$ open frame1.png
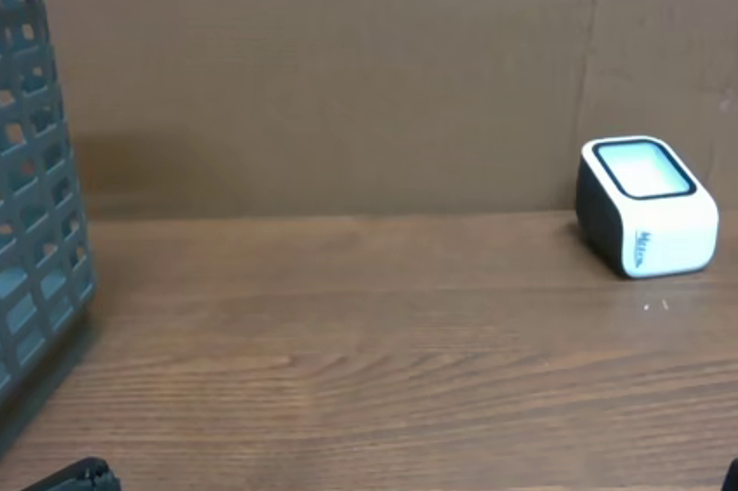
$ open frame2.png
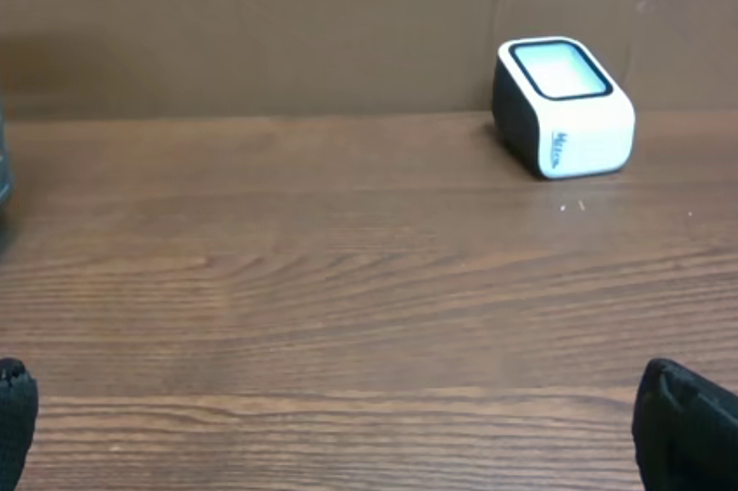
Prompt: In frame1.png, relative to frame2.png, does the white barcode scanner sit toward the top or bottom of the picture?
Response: Bottom.

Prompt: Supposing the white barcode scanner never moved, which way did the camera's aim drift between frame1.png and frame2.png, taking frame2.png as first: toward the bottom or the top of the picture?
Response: The top.

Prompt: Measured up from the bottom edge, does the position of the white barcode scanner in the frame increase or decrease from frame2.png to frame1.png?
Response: Decrease.

